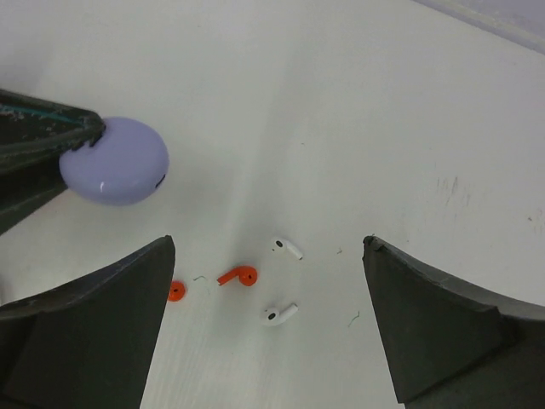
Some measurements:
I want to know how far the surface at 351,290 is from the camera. ~290 mm
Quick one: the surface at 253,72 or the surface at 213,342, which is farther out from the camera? the surface at 253,72
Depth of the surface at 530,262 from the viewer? ~340 mm
